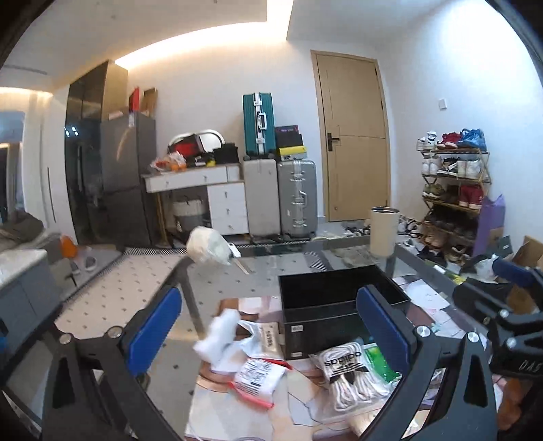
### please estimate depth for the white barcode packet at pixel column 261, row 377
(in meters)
0.18

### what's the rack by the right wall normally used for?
it's used for storing shoes and keeping them off the floor.

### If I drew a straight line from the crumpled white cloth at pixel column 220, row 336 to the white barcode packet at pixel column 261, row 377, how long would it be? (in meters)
0.08

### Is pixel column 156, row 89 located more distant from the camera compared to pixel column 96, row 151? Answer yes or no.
yes

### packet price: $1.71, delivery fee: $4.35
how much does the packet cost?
$1.71

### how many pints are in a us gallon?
there are 8 pints in a us gallon.

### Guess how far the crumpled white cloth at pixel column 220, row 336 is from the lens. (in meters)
0.24

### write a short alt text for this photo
a robot gripper's dark fingers with blue pads reach over a table with a black bin and scattered packets in a bright room.

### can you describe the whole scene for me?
it's an indoor room seen past a gripper, with a black bin, some snack-like packets and papers on a table in front. behind it there are suitcases, a white set of drawers, a closed door and a rack full of shoes. tall dark cabinets stand over on the left.

